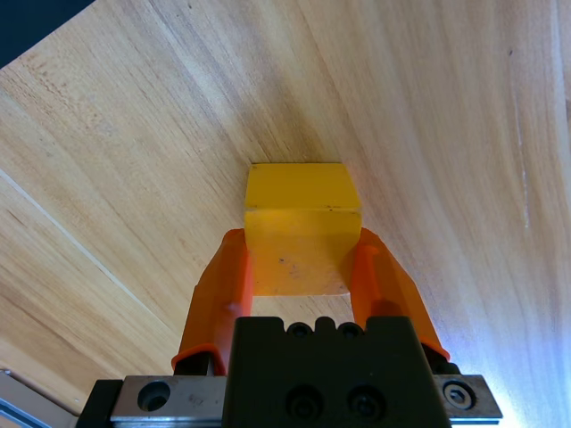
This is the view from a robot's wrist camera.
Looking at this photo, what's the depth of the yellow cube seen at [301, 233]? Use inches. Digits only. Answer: 4.8
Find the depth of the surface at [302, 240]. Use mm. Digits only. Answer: 124
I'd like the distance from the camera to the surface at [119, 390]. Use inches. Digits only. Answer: 3.2
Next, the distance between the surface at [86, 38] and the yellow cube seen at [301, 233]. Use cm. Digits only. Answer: 10.2
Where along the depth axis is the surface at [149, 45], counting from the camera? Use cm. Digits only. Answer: 12.3
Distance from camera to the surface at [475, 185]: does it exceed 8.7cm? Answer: yes
